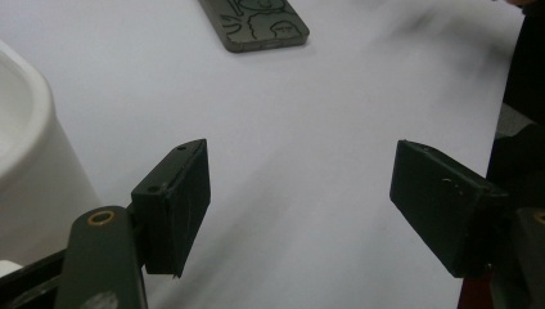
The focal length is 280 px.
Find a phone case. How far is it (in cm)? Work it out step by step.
Location: (257, 25)
Opposite edges: (214, 26), (305, 26)
Span in the image = 305 - 214 = 91 px
Actual span ≈ 8.1 cm
Distance from the camera = focal length × actual span / span in the image = 280 × 8.1 / 91 = 24.9 cm
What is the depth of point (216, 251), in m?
0.142
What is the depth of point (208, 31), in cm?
23.4
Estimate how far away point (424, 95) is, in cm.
25.2
